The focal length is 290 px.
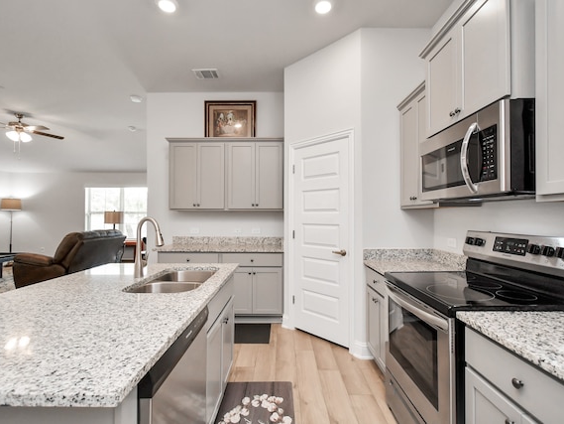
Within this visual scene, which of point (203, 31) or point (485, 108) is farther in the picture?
point (203, 31)

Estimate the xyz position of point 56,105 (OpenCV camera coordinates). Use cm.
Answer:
(-356, -168, 463)

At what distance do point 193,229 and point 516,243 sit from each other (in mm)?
3558

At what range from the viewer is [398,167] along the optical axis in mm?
2696

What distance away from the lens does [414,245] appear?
2.68 meters

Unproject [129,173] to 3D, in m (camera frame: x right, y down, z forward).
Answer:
(-4.42, -1.12, 8.46)

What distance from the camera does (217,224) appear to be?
13.4 feet

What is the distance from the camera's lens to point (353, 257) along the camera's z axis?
2723 mm

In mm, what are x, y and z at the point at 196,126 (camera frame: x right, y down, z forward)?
(-1203, -1202, 4123)

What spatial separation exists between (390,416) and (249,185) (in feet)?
9.12

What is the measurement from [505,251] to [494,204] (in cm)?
44

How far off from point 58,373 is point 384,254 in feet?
8.12

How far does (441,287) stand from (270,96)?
3420 millimetres

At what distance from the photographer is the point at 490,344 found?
1.06 meters

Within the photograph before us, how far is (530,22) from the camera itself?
4.13 ft

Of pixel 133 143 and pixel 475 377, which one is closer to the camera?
pixel 475 377

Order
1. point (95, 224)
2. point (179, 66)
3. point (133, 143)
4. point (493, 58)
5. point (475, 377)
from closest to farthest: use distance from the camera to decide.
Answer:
point (475, 377), point (493, 58), point (179, 66), point (133, 143), point (95, 224)

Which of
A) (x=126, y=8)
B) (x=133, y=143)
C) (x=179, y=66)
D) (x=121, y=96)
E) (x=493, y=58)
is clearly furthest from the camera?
(x=133, y=143)

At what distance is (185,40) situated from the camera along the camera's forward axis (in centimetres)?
295

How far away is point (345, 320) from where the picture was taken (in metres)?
2.77

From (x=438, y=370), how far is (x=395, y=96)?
2297 mm

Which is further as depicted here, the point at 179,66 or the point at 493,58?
the point at 179,66

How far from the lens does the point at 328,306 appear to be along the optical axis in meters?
2.92
